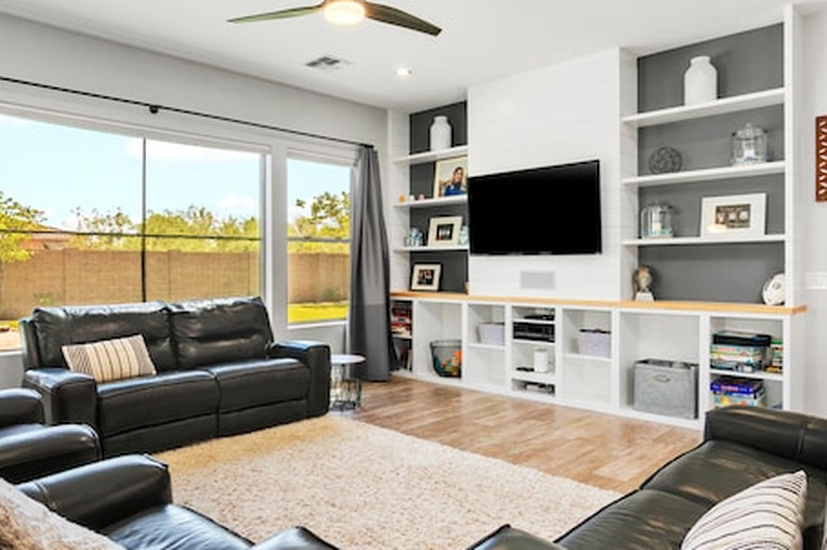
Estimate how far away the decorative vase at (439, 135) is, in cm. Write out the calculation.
Opposite edges: (440, 115), (440, 151)
Real size: about 36.8 cm
Apparent size = 151 - 115 = 36 px
Focal length: about 620 px
Depth = focal length * real size / apparent size = 620 * 36.8 / 36 = 633.8 cm
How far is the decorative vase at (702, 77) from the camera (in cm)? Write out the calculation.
Opposite edges: (700, 55), (700, 105)
Real size: about 36.5 cm
Apparent size = 105 - 55 = 50 px
Depth = focal length * real size / apparent size = 620 * 36.5 / 50 = 452.6 cm
